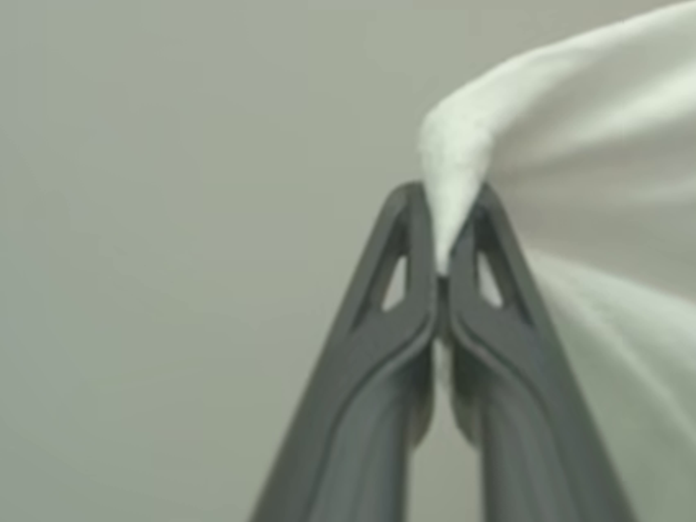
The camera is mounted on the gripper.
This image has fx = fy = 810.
The spot at pixel (2, 63) or the spot at pixel (9, 504): which one is nearer the camera?
spot at pixel (2, 63)
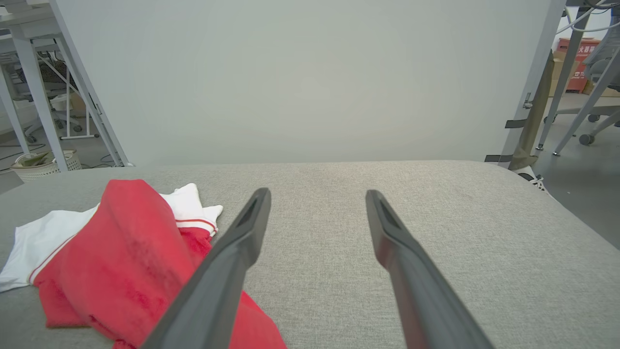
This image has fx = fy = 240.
The shirt at (121, 252) or the spot at pixel (205, 52): which one is nearer the camera?
shirt at (121, 252)
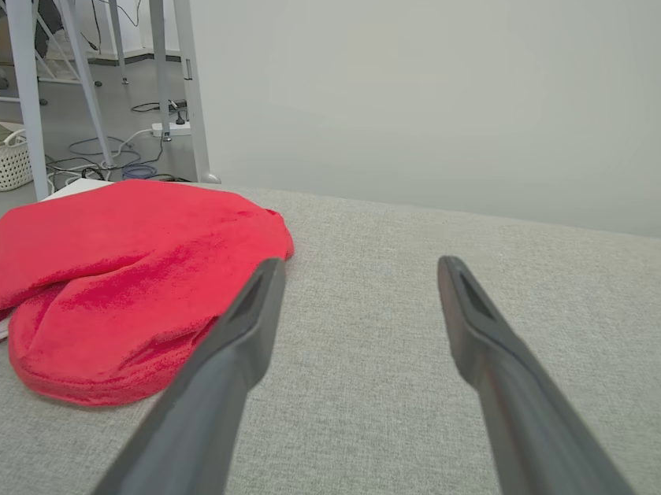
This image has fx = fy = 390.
The spot at pixel (271, 465) or the spot at pixel (412, 381): which one is nearer the camera?
spot at pixel (271, 465)
